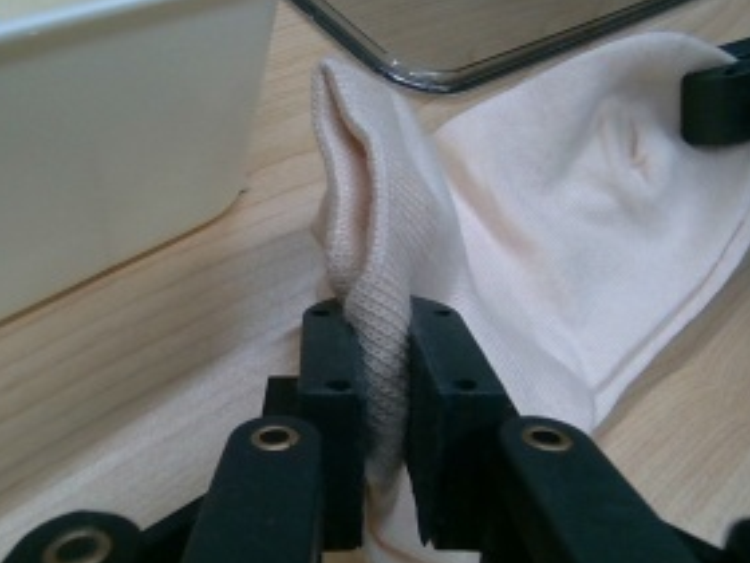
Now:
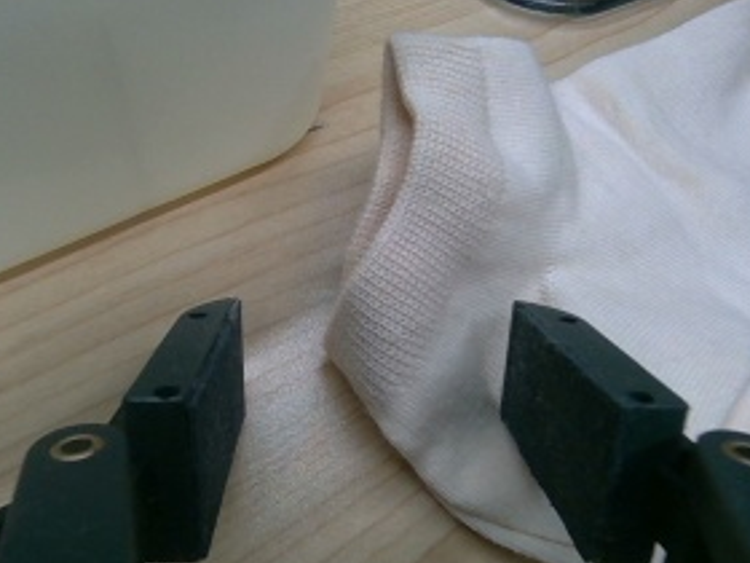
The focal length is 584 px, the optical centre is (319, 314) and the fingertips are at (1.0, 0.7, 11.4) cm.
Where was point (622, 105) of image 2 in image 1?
[473, 173]
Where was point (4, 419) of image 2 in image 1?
[6, 444]
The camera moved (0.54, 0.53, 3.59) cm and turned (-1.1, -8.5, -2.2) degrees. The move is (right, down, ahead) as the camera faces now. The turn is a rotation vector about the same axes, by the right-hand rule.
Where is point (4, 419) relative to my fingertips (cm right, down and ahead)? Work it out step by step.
In image 1: (6, 444)
Lens distortion: small
Without the rotation = (6, 444) rotated by (1.1, 8.5, 2.2) degrees = (107, 415)
Disparity in x = 107 - 4 = 103 px
Pixels from centre = 107 - 319 = -212 px
Depth = (focal length * move right - pixels from centre * move ahead) / disparity = (584 * 0.54 - (-212) * 3.59) / 103 = (315.36 - (-761.08)) / 103 = 1076.44 / 103 = 10.5 cm
Right of the camera = (x - centre x) * depth / focal length = (4 - 319) * 10.5 / 584 = -5.7 cm
Down from the camera = (y - centre y) * depth / focal length = (419 - 314) * 10.5 / 584 = 1.9 cm
Offset = (right, down, depth) - fingertips = (-5.7, 1.9, 10.5) - (1.0, 0.7, 11.4) = (-6.7, 1.2, -0.9) cm
If I closed now, would that point be between the fingertips? no
